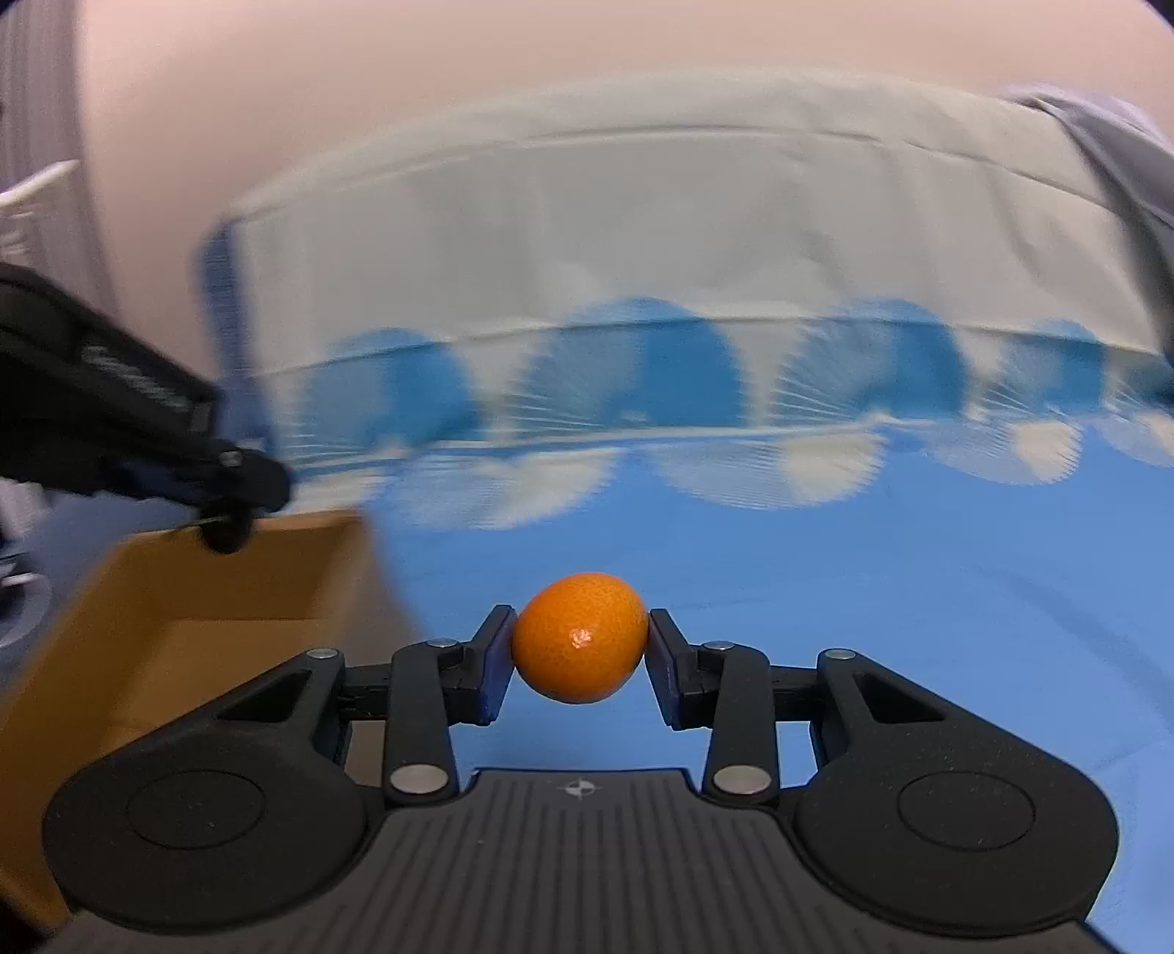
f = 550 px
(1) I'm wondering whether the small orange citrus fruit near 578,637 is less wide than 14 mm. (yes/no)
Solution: no
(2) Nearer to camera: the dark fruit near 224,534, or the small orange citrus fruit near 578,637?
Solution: small orange citrus fruit
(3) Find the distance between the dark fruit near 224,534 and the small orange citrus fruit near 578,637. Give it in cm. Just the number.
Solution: 13.4
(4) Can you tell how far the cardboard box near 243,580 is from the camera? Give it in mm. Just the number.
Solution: 400
